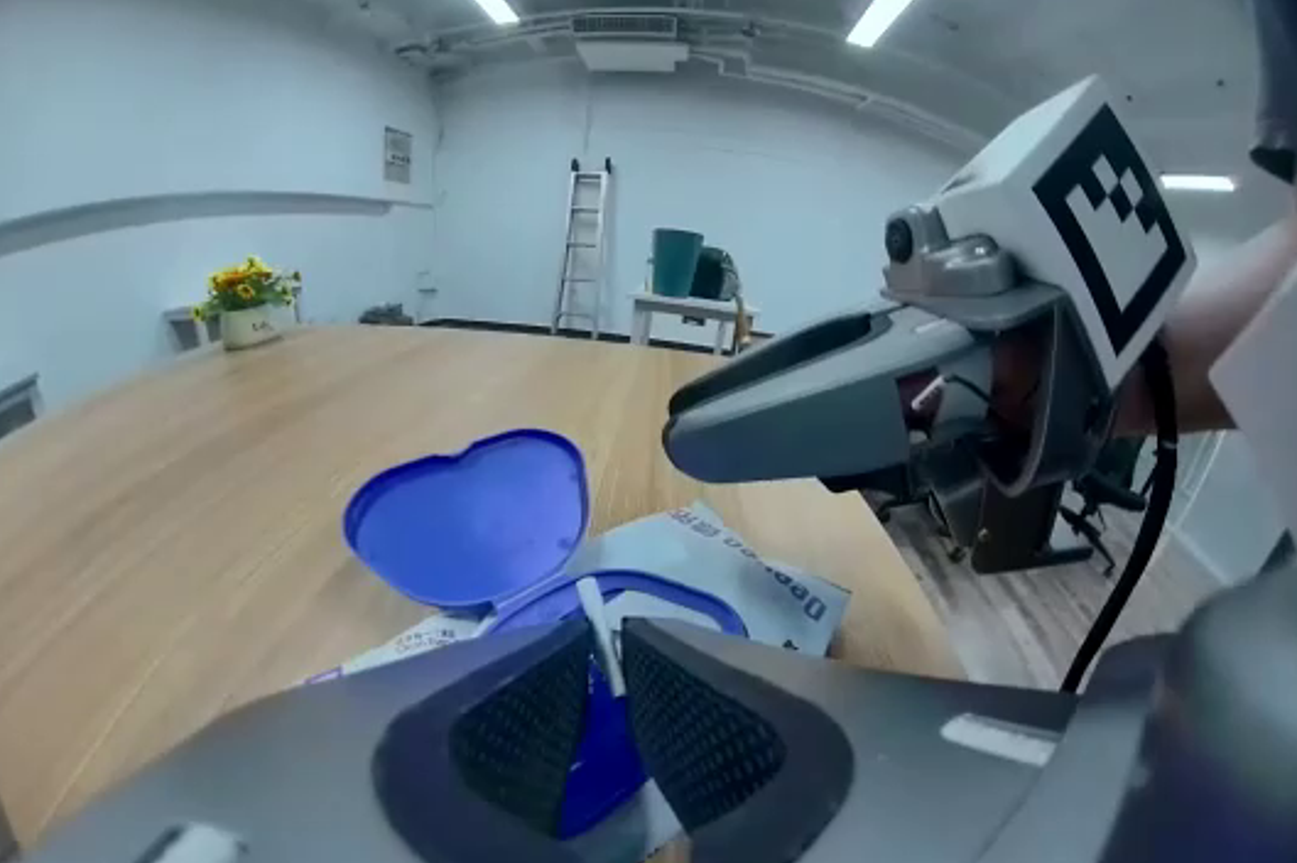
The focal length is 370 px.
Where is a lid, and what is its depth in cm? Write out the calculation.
Pixel: (467, 528)
Edges: (361, 559), (586, 491)
Size in pixels = √((586 - 361)² + (559 - 491)²) = 235 px
Actual size ≈ 10.1 cm
Depth = focal length · actual size / size in pixels = 370 · 10.1 / 235 = 15.9 cm
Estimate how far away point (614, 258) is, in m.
3.55
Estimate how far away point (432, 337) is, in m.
0.64
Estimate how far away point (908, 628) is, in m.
0.15
